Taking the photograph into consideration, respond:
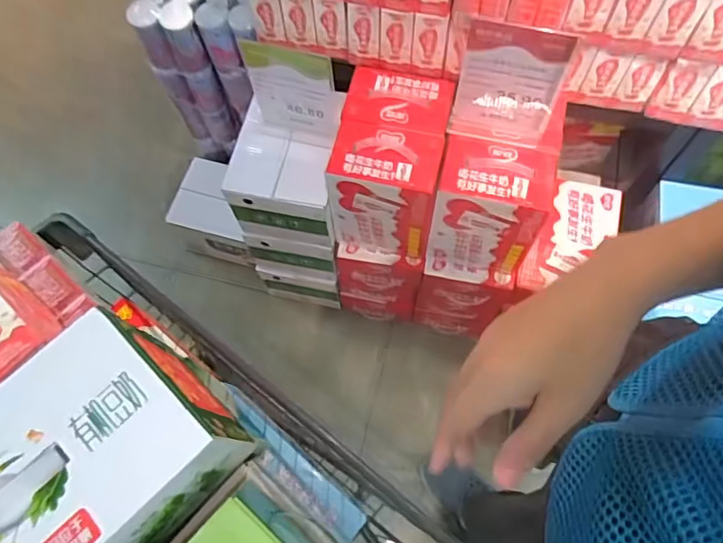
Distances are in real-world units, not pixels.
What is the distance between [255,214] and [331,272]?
0.284 metres

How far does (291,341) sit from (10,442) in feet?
3.148

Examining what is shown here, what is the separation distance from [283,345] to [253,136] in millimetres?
548

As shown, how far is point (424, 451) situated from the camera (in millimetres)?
1348

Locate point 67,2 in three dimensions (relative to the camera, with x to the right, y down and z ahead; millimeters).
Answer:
(-1098, -1005, 2061)

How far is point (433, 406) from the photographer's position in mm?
1377

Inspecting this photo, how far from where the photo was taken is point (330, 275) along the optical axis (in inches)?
51.22

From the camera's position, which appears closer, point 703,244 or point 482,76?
point 703,244

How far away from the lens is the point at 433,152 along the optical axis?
92.9 cm

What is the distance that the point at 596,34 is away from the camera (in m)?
0.815

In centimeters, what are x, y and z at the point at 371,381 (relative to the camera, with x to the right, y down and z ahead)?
(2.5, 27.7, 138.4)

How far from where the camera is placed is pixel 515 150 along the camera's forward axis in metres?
0.913

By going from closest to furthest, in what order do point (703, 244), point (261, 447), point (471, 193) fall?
point (703, 244) < point (261, 447) < point (471, 193)

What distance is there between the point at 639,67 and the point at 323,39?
1.712 feet

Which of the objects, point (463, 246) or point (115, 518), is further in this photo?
point (463, 246)

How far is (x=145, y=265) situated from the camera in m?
1.475

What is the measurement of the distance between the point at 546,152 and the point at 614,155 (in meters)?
0.518

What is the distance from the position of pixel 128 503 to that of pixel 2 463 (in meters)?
0.103

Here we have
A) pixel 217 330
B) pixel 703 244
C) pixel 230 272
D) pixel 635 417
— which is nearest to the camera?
pixel 703 244

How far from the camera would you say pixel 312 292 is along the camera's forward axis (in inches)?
54.03

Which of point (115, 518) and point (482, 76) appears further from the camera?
point (482, 76)

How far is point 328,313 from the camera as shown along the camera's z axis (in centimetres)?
145.0

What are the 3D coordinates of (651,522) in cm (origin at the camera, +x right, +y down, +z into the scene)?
(18.3, 15.8, 34.8)
